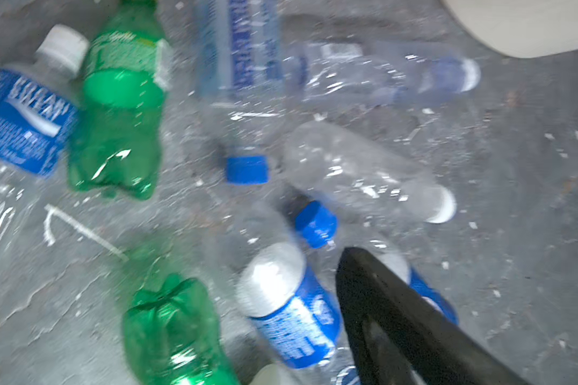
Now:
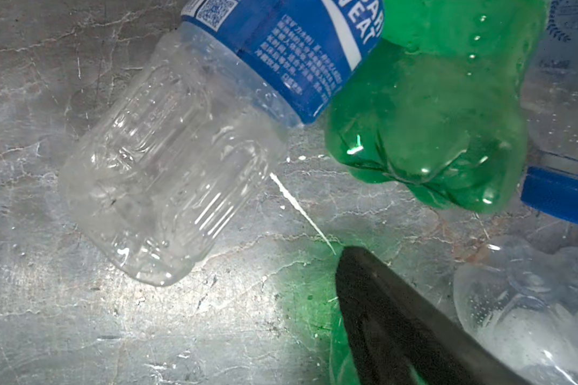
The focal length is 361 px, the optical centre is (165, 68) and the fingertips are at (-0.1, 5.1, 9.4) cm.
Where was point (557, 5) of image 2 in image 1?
[205, 59]
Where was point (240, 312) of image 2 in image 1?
[65, 329]
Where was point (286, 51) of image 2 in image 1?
[1, 136]
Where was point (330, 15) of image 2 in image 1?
[21, 111]
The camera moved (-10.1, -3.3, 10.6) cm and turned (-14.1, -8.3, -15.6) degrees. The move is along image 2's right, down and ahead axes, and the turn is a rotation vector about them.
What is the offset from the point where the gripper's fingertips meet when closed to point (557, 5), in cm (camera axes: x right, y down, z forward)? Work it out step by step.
Match in image 1: (205, 59)
Lens distortion: small
Corrected for the turn = (205, 59) rotated by (14.1, 8.3, 15.6) degrees = (275, -13)
Parallax in x = 275 - 557 = -282 px
Pixels from centre = 275 - 165 = 110 px
Depth = (focal length * move right - pixels from centre * move ahead) / parallax = (361 * (-10.1) - 110 * 10.6) / (-282) = (-3646.1 - 1166) / (-282) = -4812.1 / (-282) = 17.1 cm
Right of the camera: about 18.6 cm
Down from the camera: about -2.8 cm
From the fingertips = (right, down, depth) - fingertips = (18.6, -2.8, 17.1) - (-0.1, 5.1, 9.4) = (18.7, -7.9, 7.7) cm
Is that point where the fingertips would close? no
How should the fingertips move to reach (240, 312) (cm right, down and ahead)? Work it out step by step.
Match in image 1: (65, 329)
Lens distortion: small
Corrected for the turn = (65, 329) rotated by (14.1, 8.3, 15.6) degrees = (83, 183)
Parallax in x = 83 - 240 = -157 px
Pixels from centre = 83 - 165 = -82 px
Depth = (focal length * move right - pixels from centre * move ahead) / parallax = (361 * (-10.1) - (-82) * 10.6) / (-157) = (-3646.1 - (-869.2)) / (-157) = -2776.9 / (-157) = 17.7 cm
Right of the camera: about 3.7 cm
Down from the camera: about 11.2 cm
From the fingertips = (right, down, depth) - fingertips = (3.7, 11.2, 17.7) - (-0.1, 5.1, 9.4) = (3.8, 6.1, 8.3) cm
Is that point where the fingertips would close? no
